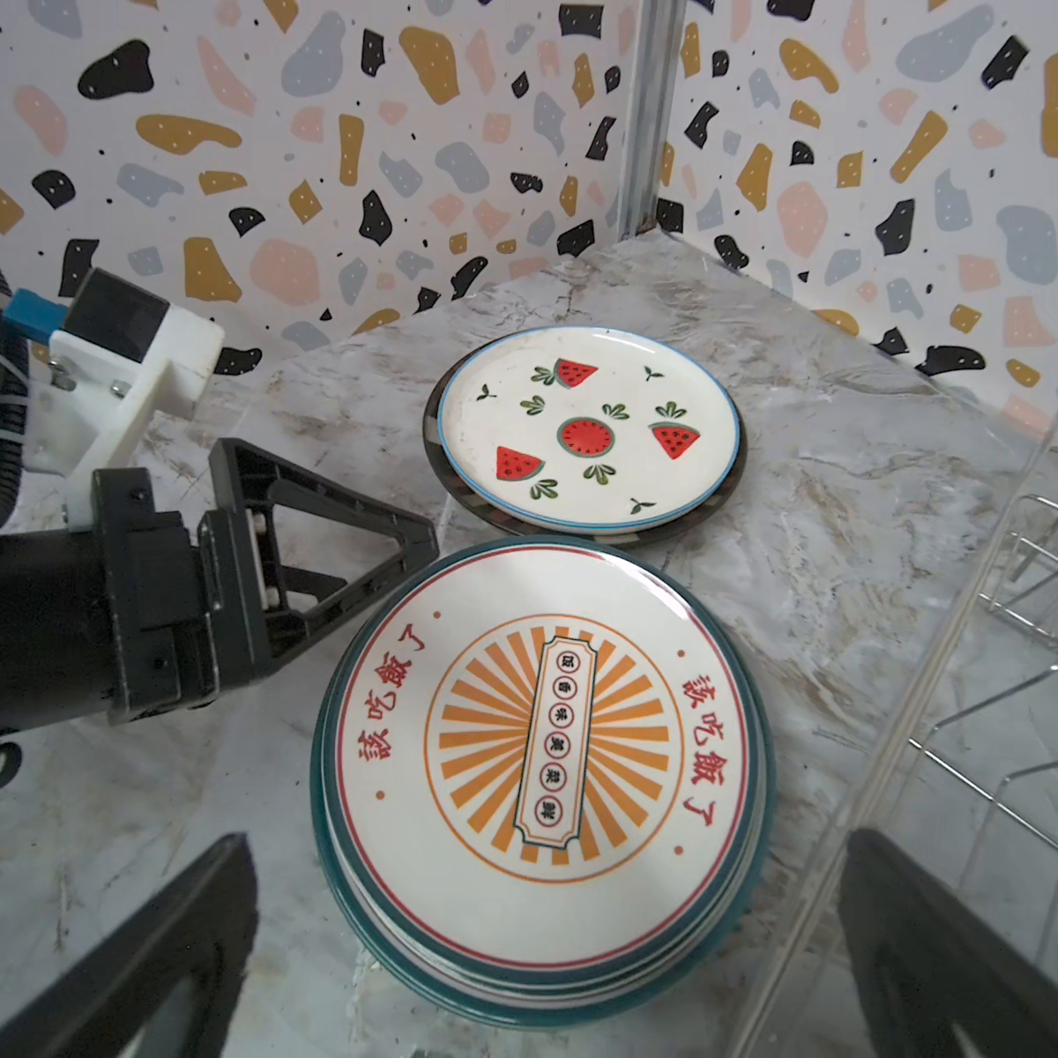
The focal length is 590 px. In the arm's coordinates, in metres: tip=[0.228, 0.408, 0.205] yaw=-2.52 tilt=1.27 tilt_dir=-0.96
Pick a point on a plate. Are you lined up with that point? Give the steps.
Plate: at (590, 435)
Going straight down, the gripper lands at: (533, 1024)
Offset right in the picture ≈ 0.038 m
Offset up in the picture ≈ 0.307 m
Picture right, in the arm's axes = (cos(yaw), sin(yaw)) = (cos(-2.52), sin(-2.52)) = (-0.813, -0.582)
Picture up, in the arm's axes = (-sin(yaw), cos(yaw)) = (0.582, -0.813)
Move = offset right × picture right + offset up × picture up = 0.038 × (-0.813, -0.582) + 0.307 × (0.582, -0.813) = (0.148, -0.272) m
Goal = tip + move = (0.228, 0.408) + (0.148, -0.272) = (0.376, 0.136) m
Distance to move = √(0.148² + (-0.272)²) = 0.310 m
Lined up (within 0.02 m)? 0.310 ≥ 0.02, so no
